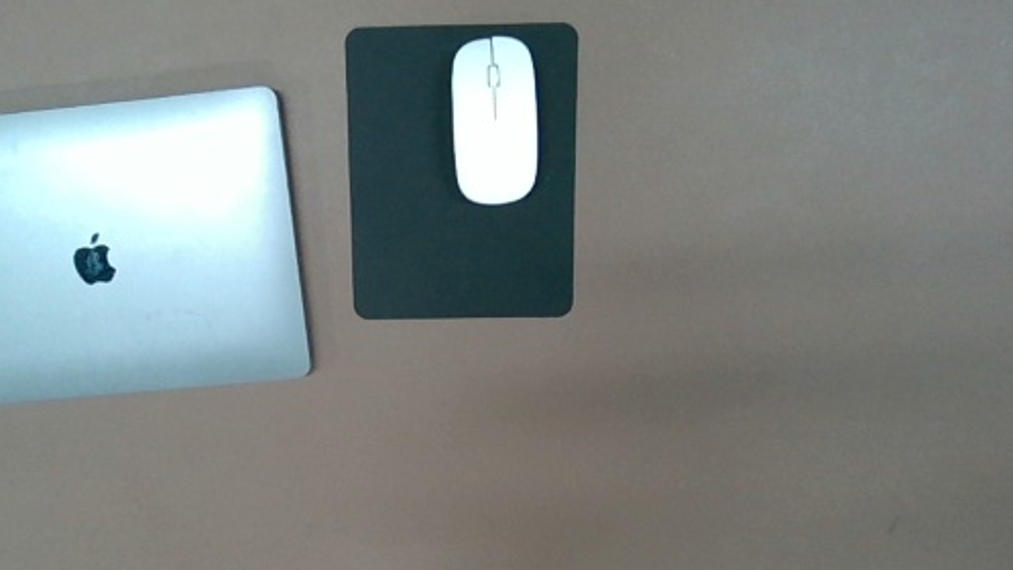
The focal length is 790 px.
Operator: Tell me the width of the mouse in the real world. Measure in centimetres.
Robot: 5.7 centimetres.
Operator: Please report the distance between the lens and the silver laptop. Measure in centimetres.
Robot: 58.8 centimetres.
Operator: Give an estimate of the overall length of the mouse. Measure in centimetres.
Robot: 11.4 centimetres.
